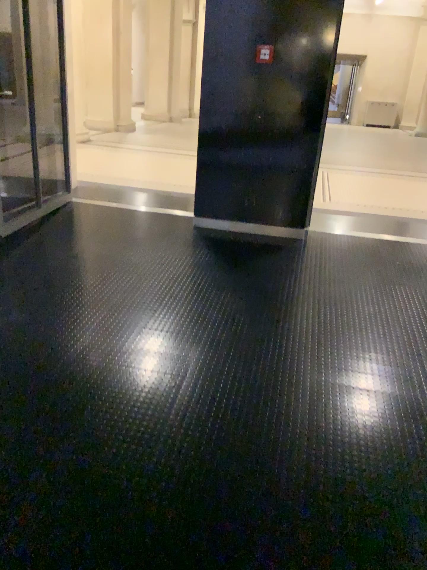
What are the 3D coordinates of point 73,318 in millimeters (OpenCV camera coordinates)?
(-821, 233, 2789)

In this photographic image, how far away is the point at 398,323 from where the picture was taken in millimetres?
2961

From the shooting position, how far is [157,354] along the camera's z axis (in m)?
2.51

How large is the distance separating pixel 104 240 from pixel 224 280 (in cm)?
118

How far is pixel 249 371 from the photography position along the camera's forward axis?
2422 millimetres

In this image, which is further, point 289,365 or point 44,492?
point 289,365

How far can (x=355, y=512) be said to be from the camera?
1.70 m

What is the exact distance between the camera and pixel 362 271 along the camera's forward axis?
364cm

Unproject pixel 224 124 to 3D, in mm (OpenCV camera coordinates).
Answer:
(102, -1307, 4020)

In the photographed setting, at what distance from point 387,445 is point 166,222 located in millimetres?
2948

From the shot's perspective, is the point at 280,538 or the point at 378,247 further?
the point at 378,247

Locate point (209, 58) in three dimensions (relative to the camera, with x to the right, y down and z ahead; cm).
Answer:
(-3, -180, 387)

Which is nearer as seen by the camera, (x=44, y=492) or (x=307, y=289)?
(x=44, y=492)

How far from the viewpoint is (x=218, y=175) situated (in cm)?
420

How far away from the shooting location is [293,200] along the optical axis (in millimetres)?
4254

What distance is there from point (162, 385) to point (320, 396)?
2.50 feet

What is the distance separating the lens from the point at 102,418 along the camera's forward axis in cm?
206

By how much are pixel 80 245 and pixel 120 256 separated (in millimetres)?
407

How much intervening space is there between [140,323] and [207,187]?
1891 mm

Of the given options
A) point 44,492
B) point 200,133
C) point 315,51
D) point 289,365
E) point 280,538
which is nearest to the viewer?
point 280,538

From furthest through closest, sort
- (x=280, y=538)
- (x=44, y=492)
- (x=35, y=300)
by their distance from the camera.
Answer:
1. (x=35, y=300)
2. (x=44, y=492)
3. (x=280, y=538)

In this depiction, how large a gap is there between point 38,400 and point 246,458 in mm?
972

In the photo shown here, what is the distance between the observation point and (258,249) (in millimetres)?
3982
